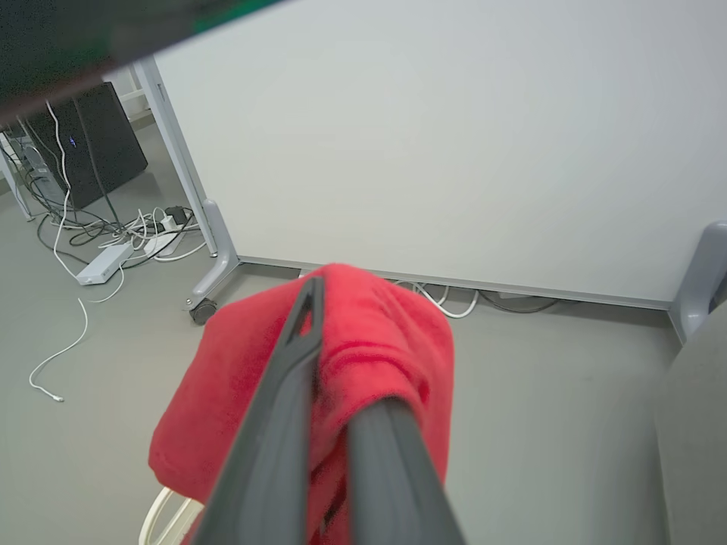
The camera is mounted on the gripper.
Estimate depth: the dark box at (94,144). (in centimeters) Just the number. 165.6
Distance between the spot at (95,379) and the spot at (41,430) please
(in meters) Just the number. 0.132
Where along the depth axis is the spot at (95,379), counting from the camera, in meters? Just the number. 0.759
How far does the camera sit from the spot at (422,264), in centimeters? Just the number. 77.2
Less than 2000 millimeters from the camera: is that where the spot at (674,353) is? yes
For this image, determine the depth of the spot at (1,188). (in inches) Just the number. 79.1
